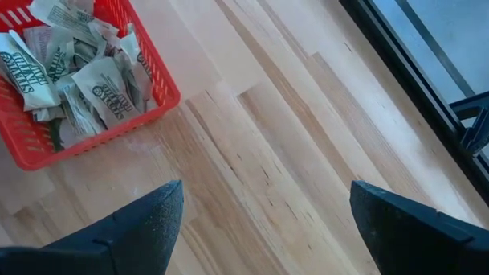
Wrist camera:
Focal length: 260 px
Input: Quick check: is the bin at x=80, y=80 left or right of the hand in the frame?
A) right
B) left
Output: B) left
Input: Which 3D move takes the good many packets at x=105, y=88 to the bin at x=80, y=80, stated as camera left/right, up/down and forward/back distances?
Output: left: 1.3 centimetres, up: 0.4 centimetres, back: 1.1 centimetres
